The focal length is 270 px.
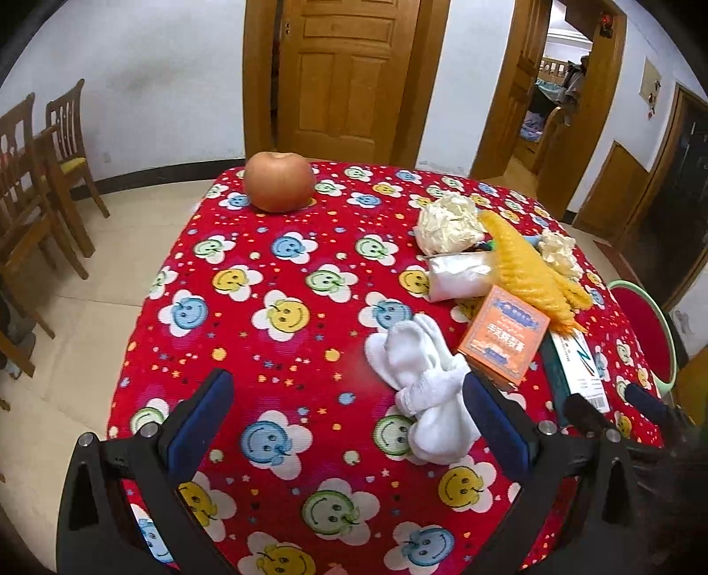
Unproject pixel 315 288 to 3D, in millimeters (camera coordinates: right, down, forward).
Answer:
(-26, -4, 201)

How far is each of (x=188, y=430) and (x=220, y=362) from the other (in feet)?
0.302

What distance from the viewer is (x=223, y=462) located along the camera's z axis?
112 mm

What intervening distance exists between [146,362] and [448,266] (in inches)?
8.74

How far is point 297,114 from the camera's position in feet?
4.743

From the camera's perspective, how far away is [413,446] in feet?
0.386

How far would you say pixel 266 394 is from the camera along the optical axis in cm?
14.5

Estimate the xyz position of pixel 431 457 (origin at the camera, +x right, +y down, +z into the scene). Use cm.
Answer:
(3.9, 7.9, 10.9)

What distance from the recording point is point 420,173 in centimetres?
37.1

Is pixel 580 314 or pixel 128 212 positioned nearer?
pixel 580 314

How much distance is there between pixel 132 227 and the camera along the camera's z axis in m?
1.098

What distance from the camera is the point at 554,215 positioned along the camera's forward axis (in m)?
1.649

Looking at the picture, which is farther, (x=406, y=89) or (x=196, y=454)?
(x=406, y=89)

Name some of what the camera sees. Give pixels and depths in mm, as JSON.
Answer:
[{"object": "red smiley tablecloth", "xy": [275, 319], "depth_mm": 180}, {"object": "white flat box", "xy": [575, 367], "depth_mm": 149}, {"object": "apple", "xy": [279, 182], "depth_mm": 238}, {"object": "orange box", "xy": [505, 339], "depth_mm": 134}]

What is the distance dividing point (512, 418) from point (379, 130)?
67.80 inches

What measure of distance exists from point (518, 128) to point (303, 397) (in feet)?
8.469

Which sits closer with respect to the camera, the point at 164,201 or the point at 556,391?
the point at 556,391

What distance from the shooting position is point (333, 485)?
4.50 inches
